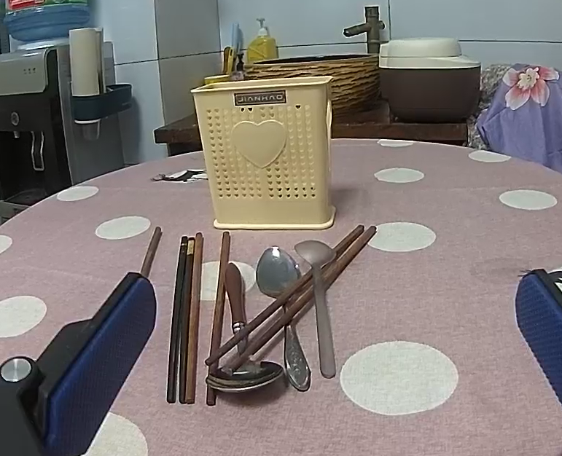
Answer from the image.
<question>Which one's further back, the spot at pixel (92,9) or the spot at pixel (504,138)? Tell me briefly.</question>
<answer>It would be the spot at pixel (92,9).</answer>
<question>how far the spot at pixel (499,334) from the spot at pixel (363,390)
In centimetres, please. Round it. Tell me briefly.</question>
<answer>10 centimetres</answer>
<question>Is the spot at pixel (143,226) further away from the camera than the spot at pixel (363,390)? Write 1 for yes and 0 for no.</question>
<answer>1</answer>
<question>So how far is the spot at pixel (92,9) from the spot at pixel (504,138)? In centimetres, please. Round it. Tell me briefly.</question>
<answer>Roughly 117 centimetres.</answer>
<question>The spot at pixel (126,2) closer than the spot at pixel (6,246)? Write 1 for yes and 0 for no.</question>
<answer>0</answer>
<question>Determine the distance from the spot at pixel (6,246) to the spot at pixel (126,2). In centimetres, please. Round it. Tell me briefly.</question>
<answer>It comes to 89 centimetres.</answer>
